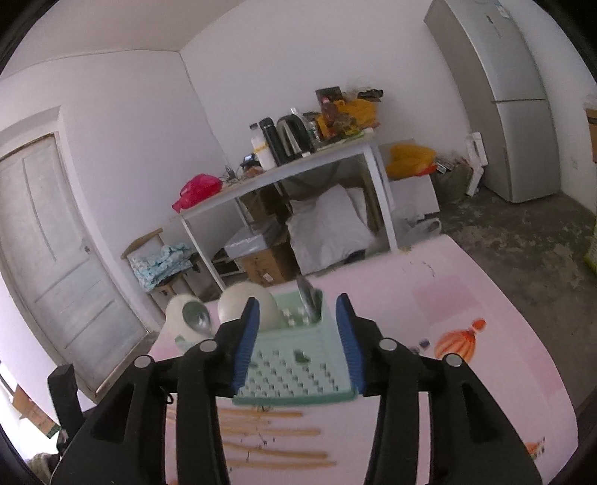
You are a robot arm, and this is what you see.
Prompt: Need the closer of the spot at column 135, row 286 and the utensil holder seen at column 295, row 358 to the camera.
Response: the utensil holder seen at column 295, row 358

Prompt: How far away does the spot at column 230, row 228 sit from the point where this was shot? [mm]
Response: 2306 millimetres

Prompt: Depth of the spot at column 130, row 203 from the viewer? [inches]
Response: 54.9 inches

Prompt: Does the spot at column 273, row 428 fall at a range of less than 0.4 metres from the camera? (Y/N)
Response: Y

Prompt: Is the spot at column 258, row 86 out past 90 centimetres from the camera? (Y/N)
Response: Y

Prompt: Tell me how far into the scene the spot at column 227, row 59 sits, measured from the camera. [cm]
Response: 178.7 centimetres

